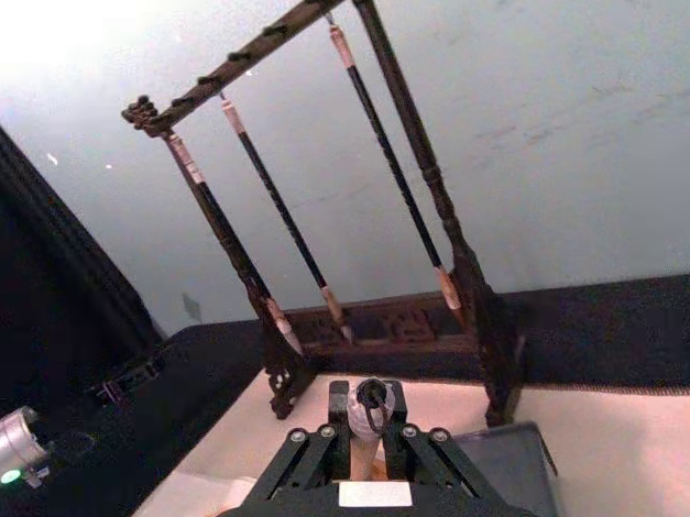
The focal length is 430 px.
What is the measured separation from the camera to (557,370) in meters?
0.368

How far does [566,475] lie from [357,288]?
1.292 feet

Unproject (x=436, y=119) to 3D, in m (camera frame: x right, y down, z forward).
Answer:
(0.095, -0.144, 0.448)

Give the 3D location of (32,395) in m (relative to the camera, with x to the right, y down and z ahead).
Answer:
(-0.669, 0.294, 0.920)

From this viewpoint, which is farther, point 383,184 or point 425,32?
point 383,184

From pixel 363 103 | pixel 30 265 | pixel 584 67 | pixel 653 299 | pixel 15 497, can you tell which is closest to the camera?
pixel 363 103

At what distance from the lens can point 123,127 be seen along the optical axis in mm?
726

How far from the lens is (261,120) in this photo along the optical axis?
566 mm

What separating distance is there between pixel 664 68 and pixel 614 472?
0.989 feet

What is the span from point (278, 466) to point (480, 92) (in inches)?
15.42

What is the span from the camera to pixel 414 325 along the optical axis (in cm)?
38.6

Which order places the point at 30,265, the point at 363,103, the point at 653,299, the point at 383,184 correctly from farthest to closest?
the point at 30,265 → the point at 383,184 → the point at 653,299 → the point at 363,103

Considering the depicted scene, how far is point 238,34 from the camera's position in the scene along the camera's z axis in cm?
51.6

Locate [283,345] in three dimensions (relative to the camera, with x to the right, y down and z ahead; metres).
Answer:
(-0.070, 0.100, 0.493)

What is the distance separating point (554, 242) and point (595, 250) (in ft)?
0.129

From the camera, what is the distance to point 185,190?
28.89 inches

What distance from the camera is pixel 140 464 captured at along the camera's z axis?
54.4 centimetres

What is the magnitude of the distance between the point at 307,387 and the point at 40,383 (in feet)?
2.453

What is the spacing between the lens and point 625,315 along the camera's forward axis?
1.264ft

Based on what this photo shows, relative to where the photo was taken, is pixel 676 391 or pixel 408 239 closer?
pixel 676 391

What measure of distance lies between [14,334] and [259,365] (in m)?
0.639

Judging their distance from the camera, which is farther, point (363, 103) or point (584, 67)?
point (584, 67)

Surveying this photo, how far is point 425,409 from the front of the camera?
15.77 inches
